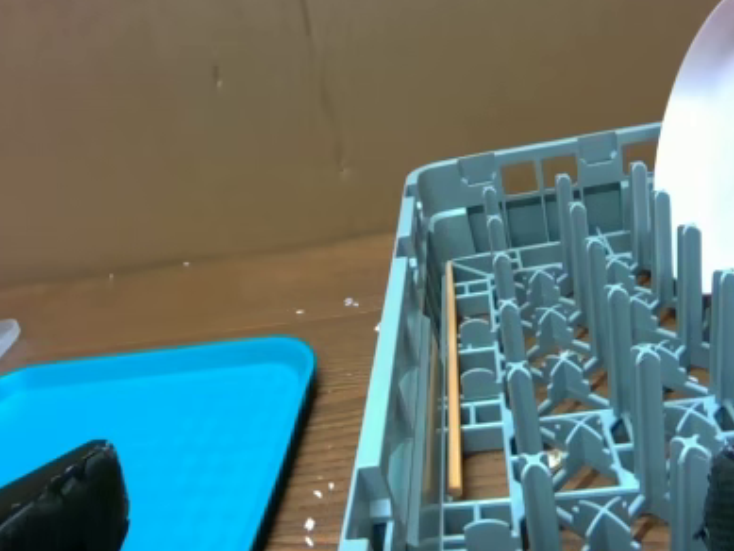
Prompt: How far from the camera would you say the thin wooden stick is? (in mm) Just the number.
Response: 342

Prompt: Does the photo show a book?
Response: no

